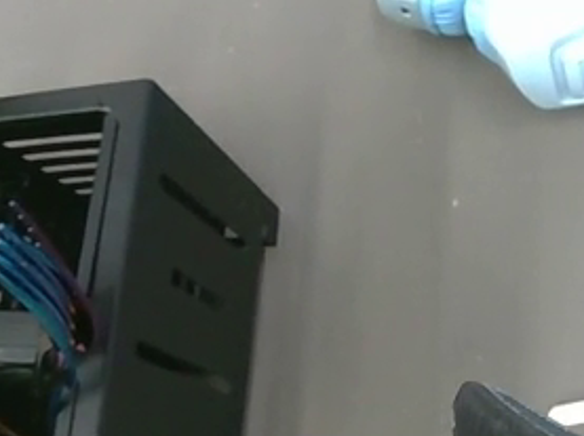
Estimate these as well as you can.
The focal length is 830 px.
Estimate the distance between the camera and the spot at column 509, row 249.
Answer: 36.2 cm.
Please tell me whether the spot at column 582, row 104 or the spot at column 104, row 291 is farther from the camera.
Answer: The spot at column 582, row 104.
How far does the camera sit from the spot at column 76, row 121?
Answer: 30.5 cm.
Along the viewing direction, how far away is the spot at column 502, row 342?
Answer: 34.8 cm.
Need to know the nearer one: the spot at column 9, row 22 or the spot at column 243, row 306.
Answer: The spot at column 243, row 306.
